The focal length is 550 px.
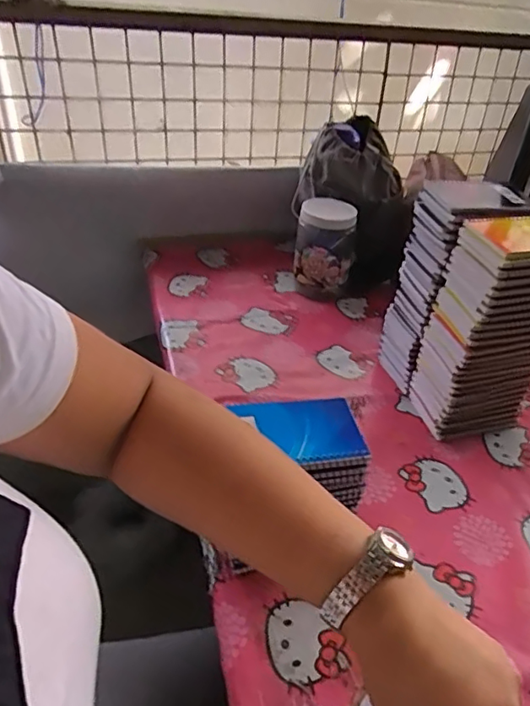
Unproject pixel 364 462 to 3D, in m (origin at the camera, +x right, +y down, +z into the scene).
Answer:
(0.092, 0.102, 0.499)

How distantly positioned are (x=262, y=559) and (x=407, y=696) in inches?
4.22

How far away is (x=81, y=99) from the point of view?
95.8cm

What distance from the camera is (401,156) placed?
119.5 cm

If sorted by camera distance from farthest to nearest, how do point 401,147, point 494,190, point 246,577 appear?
point 401,147 → point 494,190 → point 246,577

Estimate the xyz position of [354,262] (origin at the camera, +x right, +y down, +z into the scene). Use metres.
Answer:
(0.166, -0.165, 0.999)

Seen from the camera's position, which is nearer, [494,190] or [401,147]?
[494,190]

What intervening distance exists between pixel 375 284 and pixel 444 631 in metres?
0.779

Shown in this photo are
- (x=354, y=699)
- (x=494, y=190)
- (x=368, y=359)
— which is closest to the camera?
(x=354, y=699)

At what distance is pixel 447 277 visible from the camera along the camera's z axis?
65.5cm

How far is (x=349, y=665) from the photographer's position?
0.487m

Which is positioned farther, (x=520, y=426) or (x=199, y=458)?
(x=520, y=426)

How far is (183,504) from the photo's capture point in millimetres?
356

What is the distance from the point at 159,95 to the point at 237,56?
15.4cm

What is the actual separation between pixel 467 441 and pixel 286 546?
18.89 inches

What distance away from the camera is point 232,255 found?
3.652 ft

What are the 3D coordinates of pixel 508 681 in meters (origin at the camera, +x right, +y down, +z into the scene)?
(0.128, 0.172, 0.274)

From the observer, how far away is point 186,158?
1067mm

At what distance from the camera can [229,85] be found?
3.348 ft

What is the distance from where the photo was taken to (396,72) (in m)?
1.095

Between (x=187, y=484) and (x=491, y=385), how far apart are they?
47.1cm

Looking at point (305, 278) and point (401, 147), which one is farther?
point (401, 147)

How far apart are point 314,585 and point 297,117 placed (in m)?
0.983
